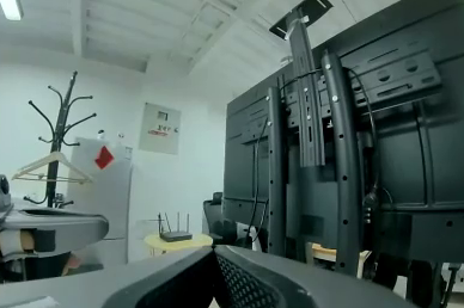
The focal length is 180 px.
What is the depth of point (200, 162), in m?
2.336
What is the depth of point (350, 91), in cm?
35.6
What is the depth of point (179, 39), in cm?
194.9
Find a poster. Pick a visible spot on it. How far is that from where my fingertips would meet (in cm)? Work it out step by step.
Where the fingertips would meet: at (202, 243), depth ~ 10.7 cm
Poster: at (159, 134), depth ~ 208.7 cm
Ahead = object depth - fingertip depth = 208.7 - 10.7 = 198.0 cm
Right of the fingertips ~ -64.0 cm
Down from the fingertips ~ -35.8 cm
Straight-line distance = sqrt(ahead**2 + right**2 + down**2) = sqrt(198.0**2 + (-64.0)**2 + (-35.8)**2) = 211.1 cm
